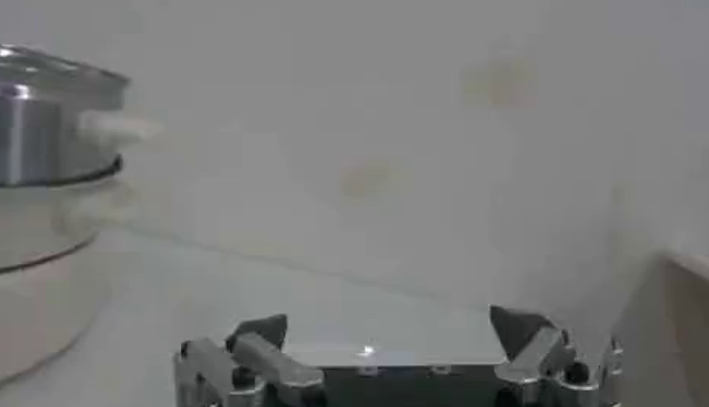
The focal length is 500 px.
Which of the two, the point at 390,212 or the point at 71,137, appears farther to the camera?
the point at 390,212

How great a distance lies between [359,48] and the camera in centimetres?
65.5

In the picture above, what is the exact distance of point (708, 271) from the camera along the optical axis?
620mm

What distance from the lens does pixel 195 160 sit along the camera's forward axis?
0.688m

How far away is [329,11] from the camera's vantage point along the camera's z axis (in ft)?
2.125

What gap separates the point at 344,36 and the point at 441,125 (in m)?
0.173

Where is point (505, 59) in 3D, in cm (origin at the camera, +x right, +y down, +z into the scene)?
(20.0, -19.0, 65.4)

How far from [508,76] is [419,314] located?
0.335m

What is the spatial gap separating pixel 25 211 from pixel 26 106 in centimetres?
6.7

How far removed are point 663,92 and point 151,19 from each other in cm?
69.3

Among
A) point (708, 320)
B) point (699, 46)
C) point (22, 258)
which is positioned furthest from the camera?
point (708, 320)

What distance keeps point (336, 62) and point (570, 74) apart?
0.311 m

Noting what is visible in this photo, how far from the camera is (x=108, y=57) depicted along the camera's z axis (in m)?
0.670

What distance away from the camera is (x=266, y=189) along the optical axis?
694mm

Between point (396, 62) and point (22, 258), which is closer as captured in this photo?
point (22, 258)

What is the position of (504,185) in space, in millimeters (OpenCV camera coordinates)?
(207, -25, 687)

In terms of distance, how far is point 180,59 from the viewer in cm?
66.8

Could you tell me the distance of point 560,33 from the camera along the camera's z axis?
2.120ft

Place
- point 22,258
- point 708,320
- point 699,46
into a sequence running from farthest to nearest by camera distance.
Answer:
point 708,320 > point 699,46 > point 22,258

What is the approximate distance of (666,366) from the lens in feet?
2.429

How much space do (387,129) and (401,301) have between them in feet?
0.764

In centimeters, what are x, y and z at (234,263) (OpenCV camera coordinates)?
(-16.2, 8.1, 68.1)

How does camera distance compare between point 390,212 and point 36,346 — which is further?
point 390,212
